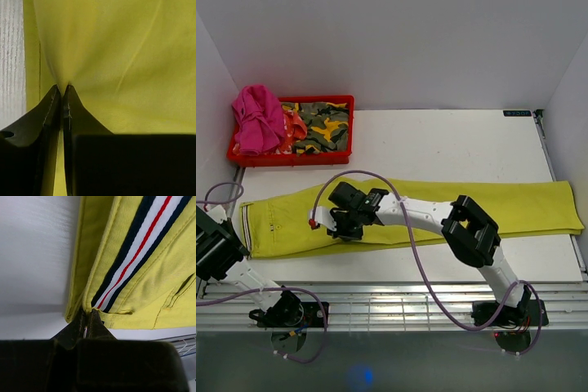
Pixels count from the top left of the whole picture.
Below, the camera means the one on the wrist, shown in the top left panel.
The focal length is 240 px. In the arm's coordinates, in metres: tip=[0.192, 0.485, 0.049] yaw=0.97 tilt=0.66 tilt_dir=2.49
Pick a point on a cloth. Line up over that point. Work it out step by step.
Cloth: pixel (153, 5)
Going straight down, the gripper lands at: (63, 77)
Offset right in the image ≈ 0.071 m
Offset up in the image ≈ 0.054 m
Image right, in the arm's axes = (cos(yaw), sin(yaw)) = (cos(0.97), sin(0.97)) = (0.565, 0.825)
Image up, in the arm's axes = (-sin(yaw), cos(yaw)) = (-0.825, 0.565)
Move = offset right × image right + offset up × image up = 0.071 × (0.565, 0.825) + 0.054 × (-0.825, 0.565) = (-0.004, 0.089) m
Target = tip + move = (0.192, 0.485) + (-0.004, 0.089) = (0.188, 0.574) m
Distance to move = √((-0.004)² + 0.089²) = 0.089 m
Lined up before the move (within 0.02 m)? 0.089 ≥ 0.02, so no
